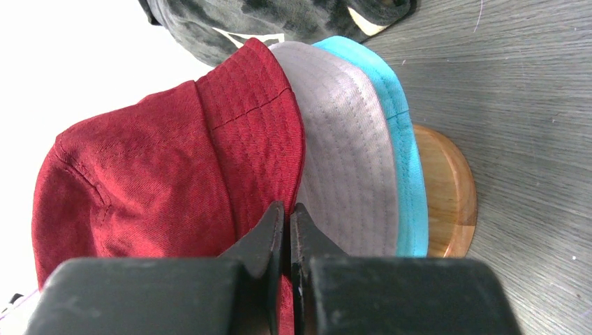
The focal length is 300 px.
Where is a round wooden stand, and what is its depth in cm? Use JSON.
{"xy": [451, 192], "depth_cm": 22.5}
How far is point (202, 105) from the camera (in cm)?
16.2
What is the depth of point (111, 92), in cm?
71.1
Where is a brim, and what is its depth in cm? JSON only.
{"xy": [348, 188], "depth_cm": 15.2}
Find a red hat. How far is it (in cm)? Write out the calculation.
Pixel: (165, 174)
Edges: (33, 244), (300, 115)
Apparent size = √((300 - 33)² + (244 - 115)²) = 297 px
Real size ≈ 15.4 cm
Distance from the camera = focal length × real size / apparent size = 300 × 15.4 / 297 = 15.6 cm
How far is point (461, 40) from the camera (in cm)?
25.6
